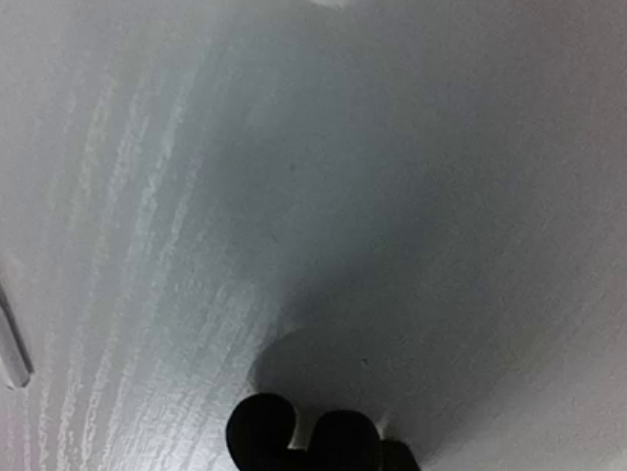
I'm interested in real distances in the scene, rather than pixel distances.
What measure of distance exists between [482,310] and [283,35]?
0.165 ft

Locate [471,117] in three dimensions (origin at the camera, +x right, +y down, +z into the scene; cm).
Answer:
(2.1, -1.5, 6.5)

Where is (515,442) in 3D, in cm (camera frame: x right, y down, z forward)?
(3.8, 4.0, 9.0)

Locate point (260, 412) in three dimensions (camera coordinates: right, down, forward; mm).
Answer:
(-10, 31, 88)

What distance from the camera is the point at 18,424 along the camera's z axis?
116 mm

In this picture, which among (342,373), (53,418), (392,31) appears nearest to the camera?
(392,31)

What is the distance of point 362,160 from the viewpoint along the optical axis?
0.071m

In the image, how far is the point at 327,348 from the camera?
0.085 m

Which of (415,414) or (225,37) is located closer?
(225,37)

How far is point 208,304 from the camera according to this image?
86mm

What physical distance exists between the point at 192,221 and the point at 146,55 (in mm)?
26

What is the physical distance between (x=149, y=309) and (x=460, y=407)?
5.8 centimetres

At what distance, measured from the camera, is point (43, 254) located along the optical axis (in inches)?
3.48

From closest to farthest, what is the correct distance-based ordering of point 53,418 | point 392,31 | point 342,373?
point 392,31 → point 342,373 → point 53,418

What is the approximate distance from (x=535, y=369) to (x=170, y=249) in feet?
0.209

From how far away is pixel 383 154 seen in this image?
0.229ft

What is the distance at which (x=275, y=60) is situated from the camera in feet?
0.219

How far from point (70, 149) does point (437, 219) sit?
2.30 inches

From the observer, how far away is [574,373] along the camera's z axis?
8.1 cm

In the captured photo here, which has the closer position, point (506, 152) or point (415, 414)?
point (506, 152)

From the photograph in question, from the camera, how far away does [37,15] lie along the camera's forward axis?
0.069 metres

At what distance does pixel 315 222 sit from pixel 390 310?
19mm

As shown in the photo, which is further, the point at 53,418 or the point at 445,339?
the point at 53,418
